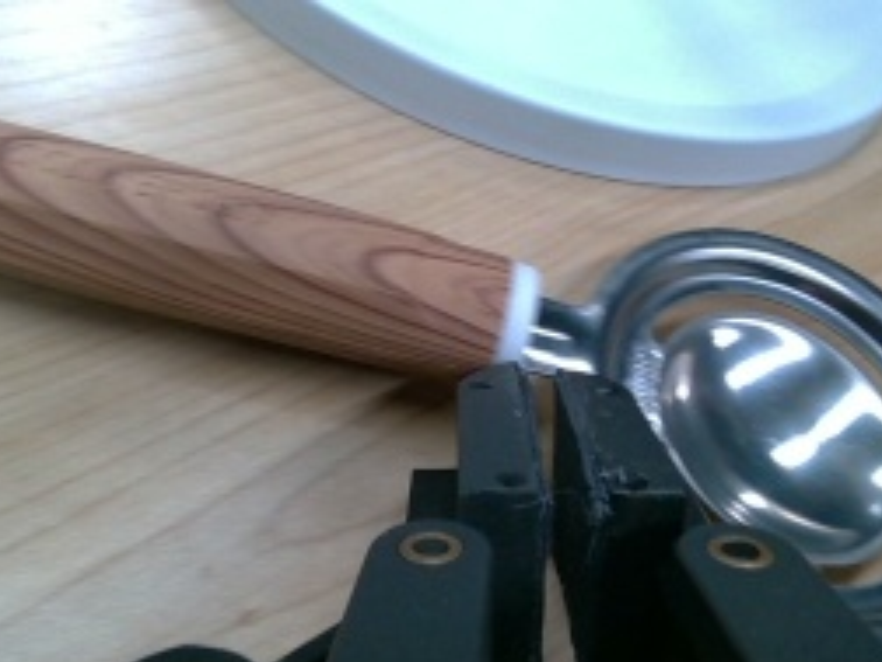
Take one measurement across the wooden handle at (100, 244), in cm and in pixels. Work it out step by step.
True size ≈ 2.0 cm
Endpoints: (88, 297), (124, 151)
Size in the image = √((124 - 88)² + (297 - 151)²) = 150 px
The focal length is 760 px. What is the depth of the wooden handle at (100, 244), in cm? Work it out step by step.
Depth = focal length · true size / size in the image = 760 · 2.0 / 150 = 10.1 cm
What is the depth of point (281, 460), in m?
0.106
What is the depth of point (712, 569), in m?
0.066
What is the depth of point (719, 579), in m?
0.065
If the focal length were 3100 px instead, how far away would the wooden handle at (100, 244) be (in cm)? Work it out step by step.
Depth = focal length · true size / size in the image = 3100 · 2.0 / 150 = 41.3 cm
